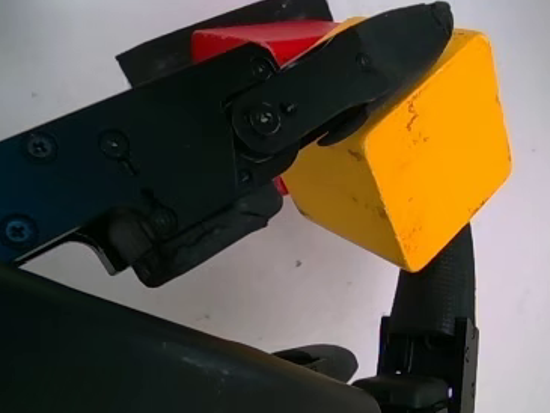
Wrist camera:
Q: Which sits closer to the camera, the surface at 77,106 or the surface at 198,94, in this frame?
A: The surface at 198,94
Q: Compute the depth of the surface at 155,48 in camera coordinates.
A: 0.200 m
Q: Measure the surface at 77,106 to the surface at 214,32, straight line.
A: 0.049 m
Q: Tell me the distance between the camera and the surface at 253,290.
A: 0.247 m
